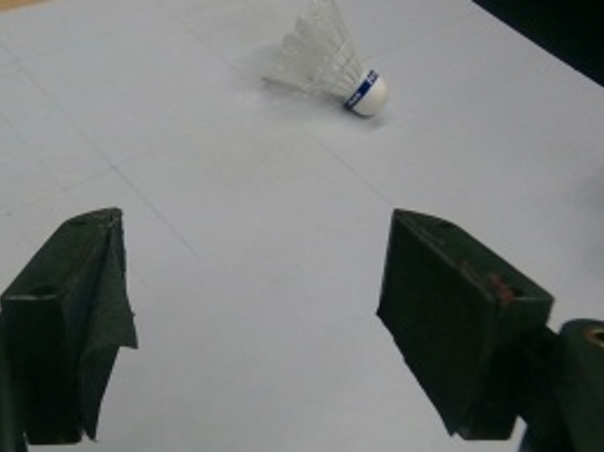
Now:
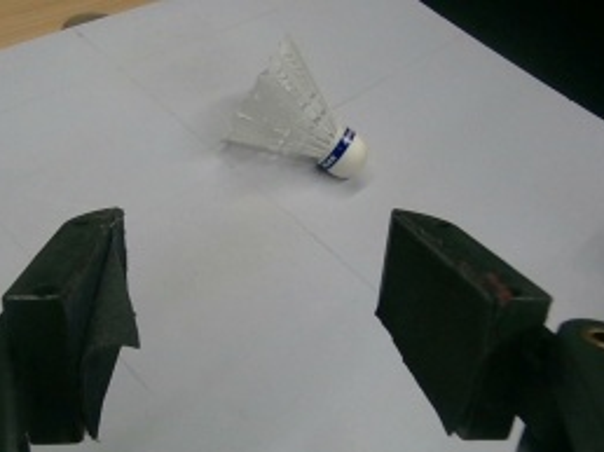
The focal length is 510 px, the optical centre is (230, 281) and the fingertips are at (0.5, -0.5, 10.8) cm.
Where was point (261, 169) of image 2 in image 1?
[295, 104]
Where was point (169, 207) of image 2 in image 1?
[216, 127]
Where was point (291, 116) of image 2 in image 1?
[322, 61]
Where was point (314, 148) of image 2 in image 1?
[342, 88]
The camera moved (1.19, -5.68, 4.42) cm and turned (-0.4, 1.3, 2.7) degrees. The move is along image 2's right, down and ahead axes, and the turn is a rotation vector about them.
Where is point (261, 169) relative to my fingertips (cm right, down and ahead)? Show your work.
In image 1: (295, 104)
Lens distortion: small
Corrected for the turn = (295, 104) rotated by (0.4, -1.3, -2.7) degrees = (275, 98)
Parallax in y = 98 - 169 = -71 px
Pixels from centre = 98 - 281 = -183 px
Depth = (focal length * move down - pixels from centre * move ahead) / parallax = (510 * (-5.68) - (-183) * 4.42) / (-71) = (-2896.8 - (-808.86)) / (-71) = -2087.94 / (-71) = 29.4 cm
Right of the camera = (x - centre x) * depth / focal length = (261 - 230) * 29.4 / 510 = 1.8 cm
Down from the camera = (y - centre y) * depth / focal length = (169 - 281) * 29.4 / 510 = -6.5 cm
Offset = (right, down, depth) - fingertips = (1.8, -6.5, 29.4) - (0.5, -0.5, 10.8) = (1.3, -6.0, 18.6) cm
If I closed now, would that point be between the fingertips? no
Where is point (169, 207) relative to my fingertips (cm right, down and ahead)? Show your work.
In image 1: (216, 127)
Lens distortion: small
Corrected for the turn = (216, 127) rotated by (0.4, -1.3, -2.7) degrees = (197, 124)
Parallax in y = 124 - 207 = -83 px
Pixels from centre = 124 - 281 = -157 px
Depth = (focal length * move down - pixels from centre * move ahead) / parallax = (510 * (-5.68) - (-157) * 4.42) / (-83) = (-2896.8 - (-693.94)) / (-83) = -2202.86 / (-83) = 26.5 cm
Right of the camera = (x - centre x) * depth / focal length = (169 - 230) * 26.5 / 510 = -3.2 cm
Down from the camera = (y - centre y) * depth / focal length = (207 - 281) * 26.5 / 510 = -3.8 cm
Offset = (right, down, depth) - fingertips = (-3.2, -3.8, 26.5) - (0.5, -0.5, 10.8) = (-3.7, -3.3, 15.7) cm
If I closed now, would that point be between the fingertips? no
